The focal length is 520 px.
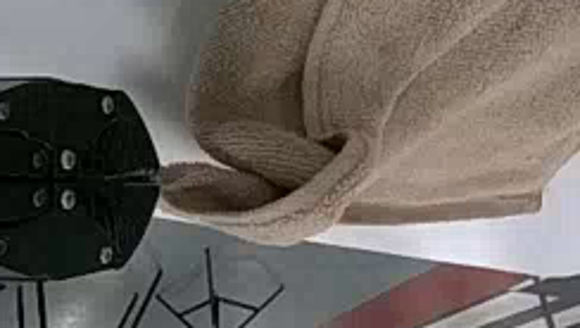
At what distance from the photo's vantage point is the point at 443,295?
3295 millimetres

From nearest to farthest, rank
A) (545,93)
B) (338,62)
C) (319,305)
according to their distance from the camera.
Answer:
(338,62), (545,93), (319,305)

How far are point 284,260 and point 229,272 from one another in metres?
0.299

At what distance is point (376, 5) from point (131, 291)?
278.1cm

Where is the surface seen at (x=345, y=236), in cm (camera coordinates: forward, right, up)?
(38.7, 4.3, -5.5)

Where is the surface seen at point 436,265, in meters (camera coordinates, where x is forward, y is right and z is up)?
(2.786, 0.810, -0.559)

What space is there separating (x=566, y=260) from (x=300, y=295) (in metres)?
2.673

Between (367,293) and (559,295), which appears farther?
(559,295)

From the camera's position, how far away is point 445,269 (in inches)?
113.30

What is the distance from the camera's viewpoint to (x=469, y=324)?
13.165 ft

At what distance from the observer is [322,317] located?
3.451 metres

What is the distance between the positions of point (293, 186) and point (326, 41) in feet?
0.193

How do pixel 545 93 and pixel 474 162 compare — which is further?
pixel 474 162

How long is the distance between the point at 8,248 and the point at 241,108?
104mm

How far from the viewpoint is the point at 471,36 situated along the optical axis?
0.207 metres

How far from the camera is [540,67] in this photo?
22.2 centimetres

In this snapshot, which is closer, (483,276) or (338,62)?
(338,62)

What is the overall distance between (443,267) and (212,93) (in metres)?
2.826

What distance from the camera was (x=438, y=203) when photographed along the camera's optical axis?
0.334 meters

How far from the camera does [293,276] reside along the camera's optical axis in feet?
9.013

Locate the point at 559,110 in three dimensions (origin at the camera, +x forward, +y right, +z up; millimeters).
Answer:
(252, 137, 27)

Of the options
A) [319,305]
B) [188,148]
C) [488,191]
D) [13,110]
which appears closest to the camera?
[13,110]

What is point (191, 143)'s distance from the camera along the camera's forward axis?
275 millimetres
